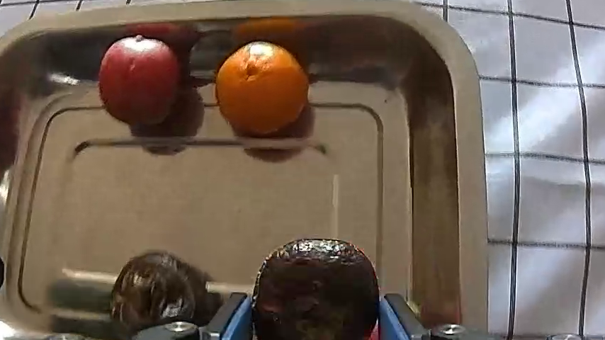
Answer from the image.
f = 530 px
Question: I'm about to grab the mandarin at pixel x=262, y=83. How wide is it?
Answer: 0.041 m.

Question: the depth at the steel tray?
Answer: 0.252 m.

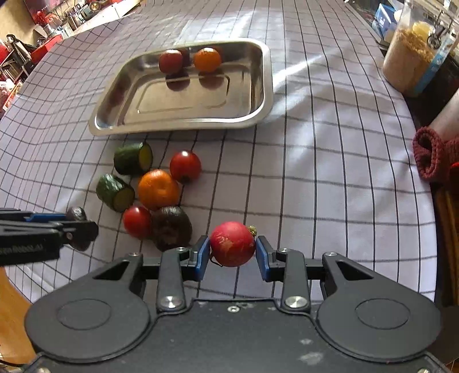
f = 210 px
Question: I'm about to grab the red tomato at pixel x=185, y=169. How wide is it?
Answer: 0.033 m.

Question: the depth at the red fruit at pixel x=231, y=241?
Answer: 0.134 m.

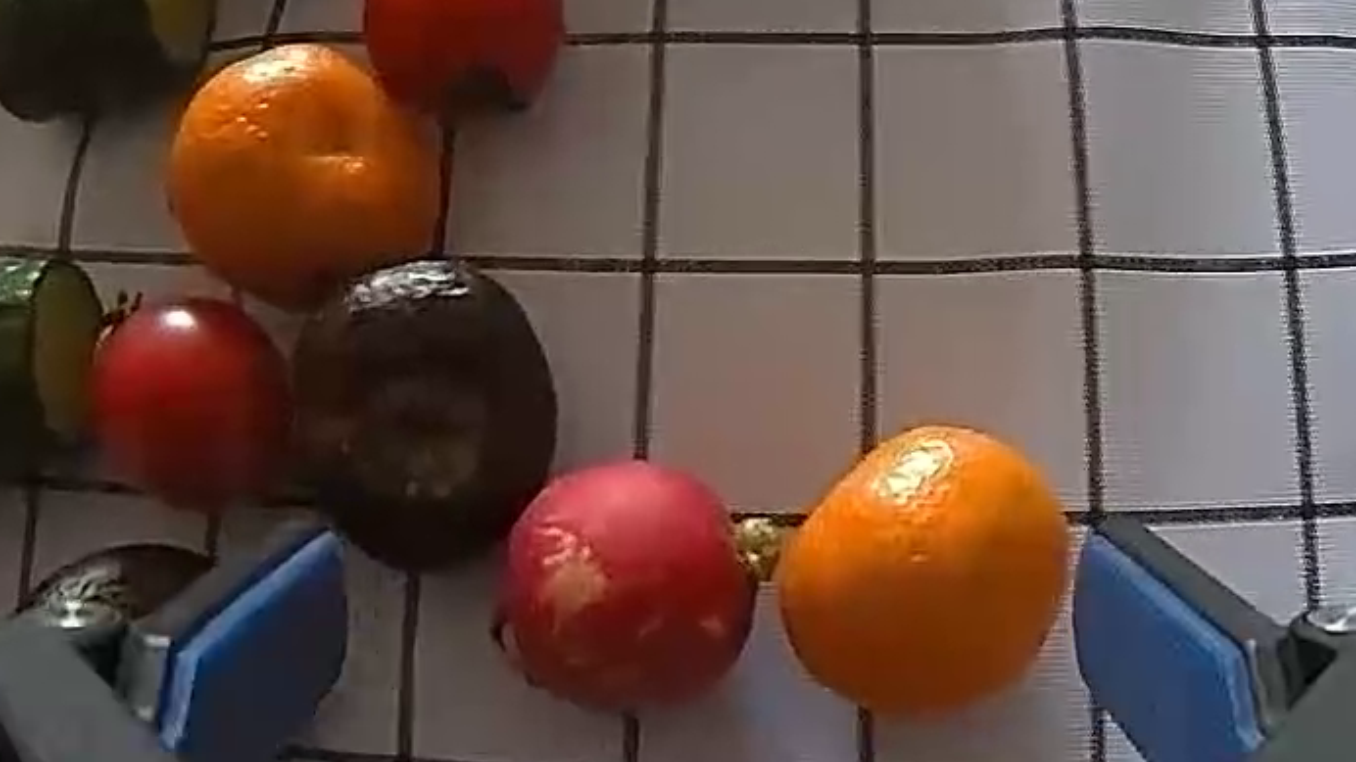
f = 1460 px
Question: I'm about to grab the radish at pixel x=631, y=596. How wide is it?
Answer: 0.034 m.

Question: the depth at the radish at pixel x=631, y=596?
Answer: 0.189 m.

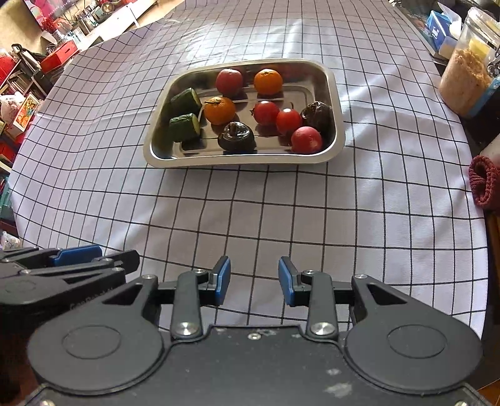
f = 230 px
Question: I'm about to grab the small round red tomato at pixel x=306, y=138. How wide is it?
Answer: 0.036 m.

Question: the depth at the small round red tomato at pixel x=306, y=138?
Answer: 0.251 m.

